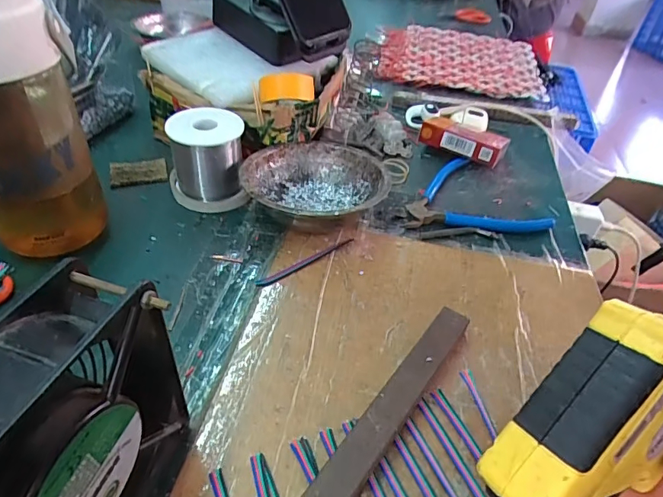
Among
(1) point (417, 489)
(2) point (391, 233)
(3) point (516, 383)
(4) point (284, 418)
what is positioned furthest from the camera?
(2) point (391, 233)

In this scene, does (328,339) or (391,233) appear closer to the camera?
(328,339)

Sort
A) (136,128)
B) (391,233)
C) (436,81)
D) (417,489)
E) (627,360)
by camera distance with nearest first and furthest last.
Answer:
(627,360), (417,489), (391,233), (136,128), (436,81)

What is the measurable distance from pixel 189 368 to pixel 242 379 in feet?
0.12

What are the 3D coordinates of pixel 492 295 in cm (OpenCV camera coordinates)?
(12.5, 3.6, 35.6)

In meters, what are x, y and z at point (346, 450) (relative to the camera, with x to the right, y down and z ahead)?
(0.008, 0.106, 0.239)

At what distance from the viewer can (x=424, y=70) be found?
27.50 inches

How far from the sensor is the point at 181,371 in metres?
0.29

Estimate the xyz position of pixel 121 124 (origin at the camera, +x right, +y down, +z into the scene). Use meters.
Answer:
(-0.239, -0.141, 0.520)

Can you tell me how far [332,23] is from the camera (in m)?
0.54

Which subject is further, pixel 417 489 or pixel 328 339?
pixel 328 339

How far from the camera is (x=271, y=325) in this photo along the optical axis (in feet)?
1.03

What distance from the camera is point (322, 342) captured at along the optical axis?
0.31 meters

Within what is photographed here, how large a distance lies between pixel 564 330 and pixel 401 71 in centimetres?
49.2

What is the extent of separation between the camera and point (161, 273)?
1.153 feet

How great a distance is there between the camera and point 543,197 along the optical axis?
1.551ft

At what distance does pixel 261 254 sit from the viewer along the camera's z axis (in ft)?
1.23

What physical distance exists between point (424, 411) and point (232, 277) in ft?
0.56

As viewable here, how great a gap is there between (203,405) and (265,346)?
53mm

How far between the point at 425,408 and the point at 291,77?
1.029ft

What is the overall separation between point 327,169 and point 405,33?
0.45m

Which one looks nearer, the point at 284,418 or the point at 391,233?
the point at 284,418

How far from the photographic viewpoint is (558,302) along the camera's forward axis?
356mm
